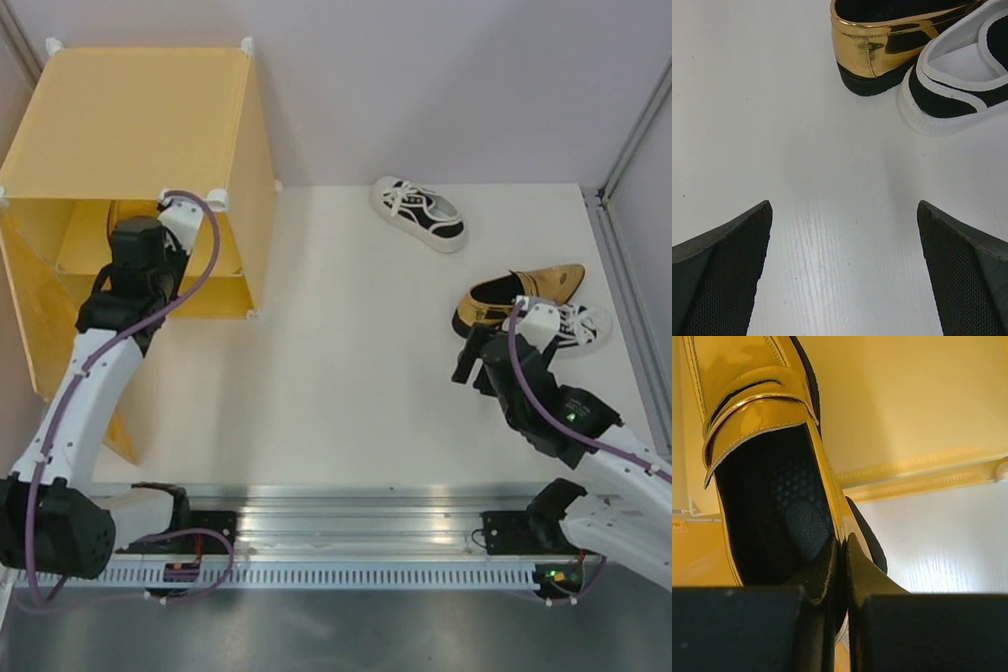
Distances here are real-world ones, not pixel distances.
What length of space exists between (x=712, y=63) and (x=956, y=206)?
0.35 metres

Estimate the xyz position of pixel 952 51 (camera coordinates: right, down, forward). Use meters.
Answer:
(0.106, -0.110, 0.254)

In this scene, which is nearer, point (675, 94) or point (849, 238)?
point (849, 238)

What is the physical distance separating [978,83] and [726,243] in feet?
0.69

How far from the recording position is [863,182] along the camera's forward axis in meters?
0.30

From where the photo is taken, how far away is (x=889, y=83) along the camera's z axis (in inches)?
11.55

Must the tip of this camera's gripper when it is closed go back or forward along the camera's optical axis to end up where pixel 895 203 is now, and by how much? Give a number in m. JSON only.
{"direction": "forward", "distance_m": 0.138}

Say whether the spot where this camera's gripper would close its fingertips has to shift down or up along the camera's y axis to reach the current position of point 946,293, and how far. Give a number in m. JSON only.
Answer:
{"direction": "down", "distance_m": 0.027}

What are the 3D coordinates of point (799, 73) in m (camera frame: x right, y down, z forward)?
(-0.050, -0.115, 0.335)

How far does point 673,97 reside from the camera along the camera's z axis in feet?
1.22

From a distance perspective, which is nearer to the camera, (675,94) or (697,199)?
(697,199)

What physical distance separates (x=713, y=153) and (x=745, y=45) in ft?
0.48

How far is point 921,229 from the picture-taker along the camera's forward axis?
0.14 m

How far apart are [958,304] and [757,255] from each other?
85 millimetres

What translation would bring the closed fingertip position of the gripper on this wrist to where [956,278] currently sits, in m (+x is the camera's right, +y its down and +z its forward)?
(0.039, 0.017, -0.056)

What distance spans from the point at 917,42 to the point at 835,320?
287 millimetres

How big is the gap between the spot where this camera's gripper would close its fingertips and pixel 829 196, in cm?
15.6

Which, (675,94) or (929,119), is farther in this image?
(675,94)

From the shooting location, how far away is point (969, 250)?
8.3 centimetres

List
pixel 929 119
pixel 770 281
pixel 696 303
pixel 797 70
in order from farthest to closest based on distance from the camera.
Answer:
pixel 797 70
pixel 770 281
pixel 929 119
pixel 696 303

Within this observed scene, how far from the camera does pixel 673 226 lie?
0.34 metres

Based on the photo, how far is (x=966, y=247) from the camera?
0.09 meters

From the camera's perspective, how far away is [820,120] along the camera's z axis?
31.9cm

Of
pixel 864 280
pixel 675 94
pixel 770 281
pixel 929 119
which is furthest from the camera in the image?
pixel 675 94

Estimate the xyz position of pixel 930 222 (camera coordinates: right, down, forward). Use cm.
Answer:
(4.1, 2.5, 12.2)

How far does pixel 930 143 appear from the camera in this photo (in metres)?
0.29

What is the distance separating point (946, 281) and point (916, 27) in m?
0.21
